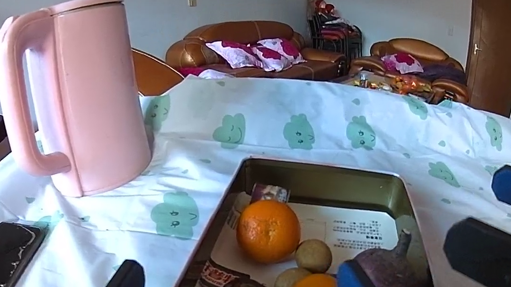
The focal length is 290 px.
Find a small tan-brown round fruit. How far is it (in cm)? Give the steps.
Position in the image: (312, 255)
Edge pixels: (295, 256), (332, 256)
Size in the image = 332 − 295 = 37 px
True size ≈ 2.6 cm
Distance from the camera = focal length × true size ÷ size in the image = 290 × 2.6 ÷ 37 = 20.4 cm
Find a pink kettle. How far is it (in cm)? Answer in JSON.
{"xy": [74, 44], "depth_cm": 22.2}
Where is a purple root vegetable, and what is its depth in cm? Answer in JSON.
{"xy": [389, 270], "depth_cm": 14.8}
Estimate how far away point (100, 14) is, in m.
0.226
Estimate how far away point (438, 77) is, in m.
2.740
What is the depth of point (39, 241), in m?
0.226
